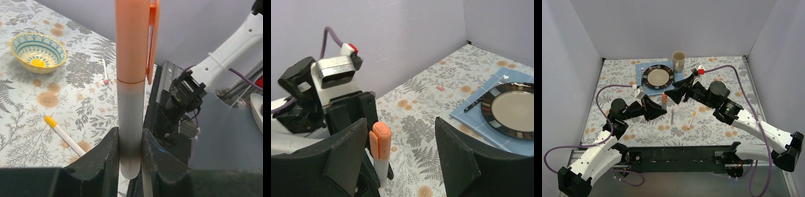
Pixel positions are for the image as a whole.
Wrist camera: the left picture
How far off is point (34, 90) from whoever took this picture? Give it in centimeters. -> 46.9 centimeters
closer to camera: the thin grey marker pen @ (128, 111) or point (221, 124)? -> The thin grey marker pen @ (128, 111)
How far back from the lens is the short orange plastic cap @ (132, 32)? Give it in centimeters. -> 8.5 centimeters
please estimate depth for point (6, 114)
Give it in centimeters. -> 40.4 centimeters
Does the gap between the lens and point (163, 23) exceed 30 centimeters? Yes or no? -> Yes
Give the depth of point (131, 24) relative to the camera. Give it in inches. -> 3.3 inches
